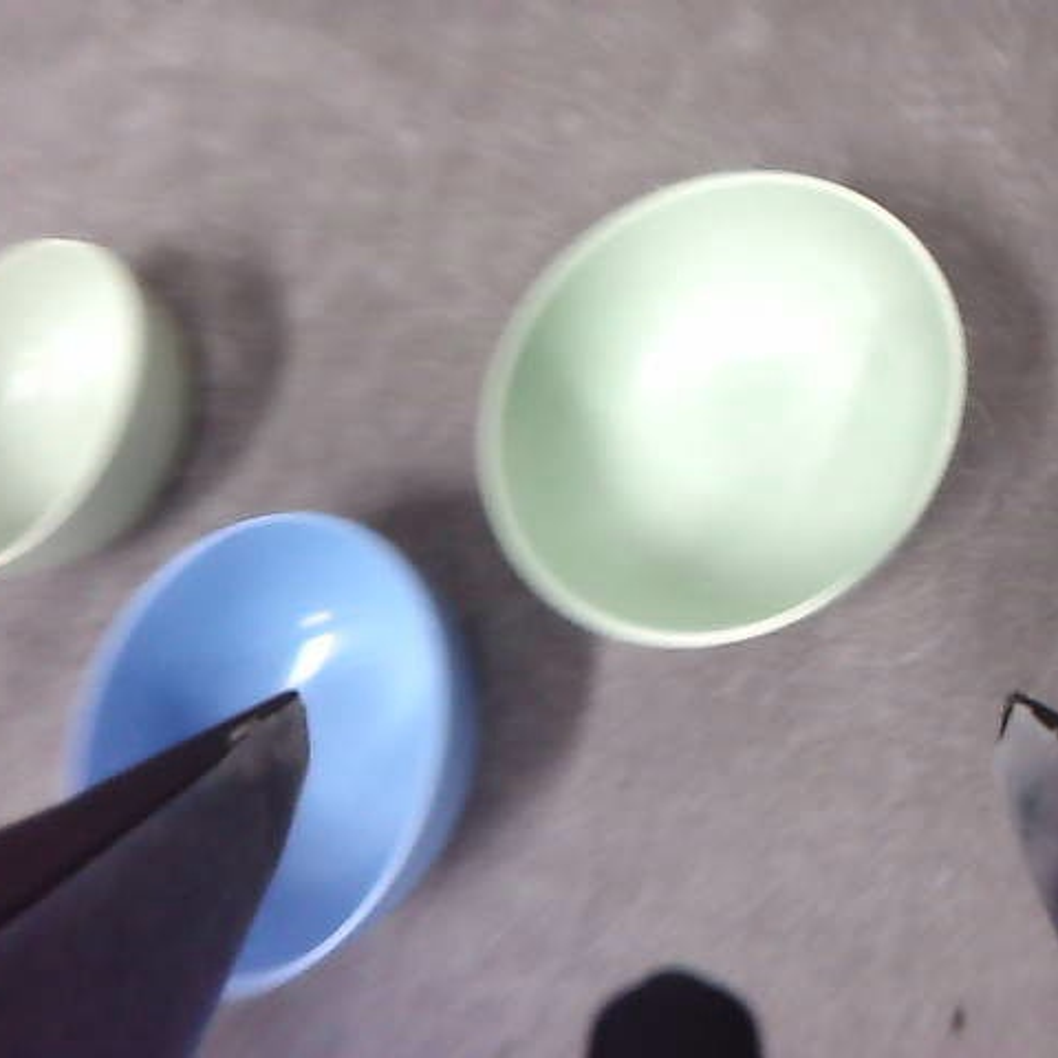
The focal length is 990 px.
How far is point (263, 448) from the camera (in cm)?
40.0
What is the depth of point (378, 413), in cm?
38.3
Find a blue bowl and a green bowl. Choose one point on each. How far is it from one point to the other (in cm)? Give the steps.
Blue bowl: pixel (305, 605), depth ≈ 34.9 cm
Green bowl: pixel (721, 408), depth ≈ 32.5 cm
Gap across the image ≈ 15.9 cm
Depth gap = 34.9 - 32.5 = 2.4 cm
Distance = √(gap across the image² + depth gap²) = √(15.9² + 2.4²) = 16.1 cm
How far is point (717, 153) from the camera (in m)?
0.355
